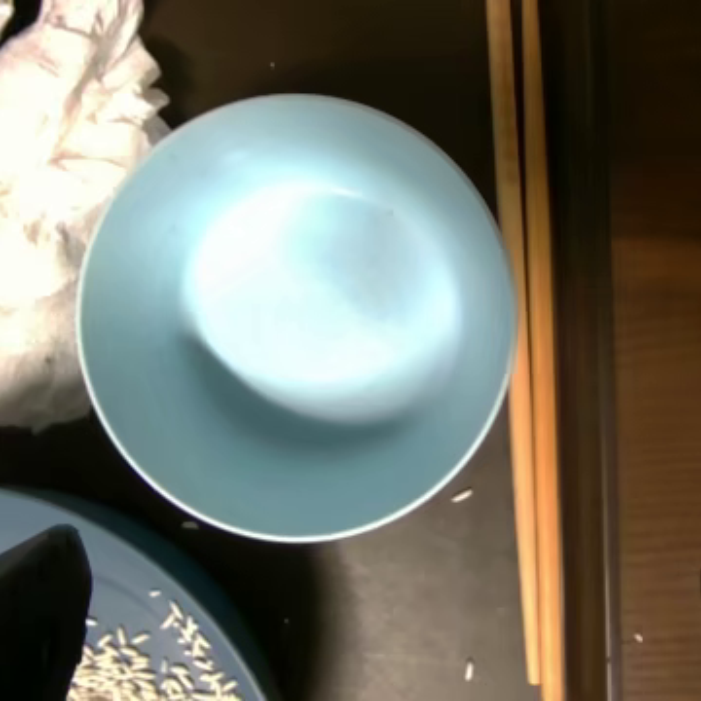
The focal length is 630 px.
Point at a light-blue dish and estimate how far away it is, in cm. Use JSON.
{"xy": [296, 308], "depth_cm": 21.5}
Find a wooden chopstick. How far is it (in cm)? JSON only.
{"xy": [530, 476], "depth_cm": 21.4}
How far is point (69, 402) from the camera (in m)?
0.219
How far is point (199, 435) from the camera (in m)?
0.199
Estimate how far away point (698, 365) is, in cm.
21.1
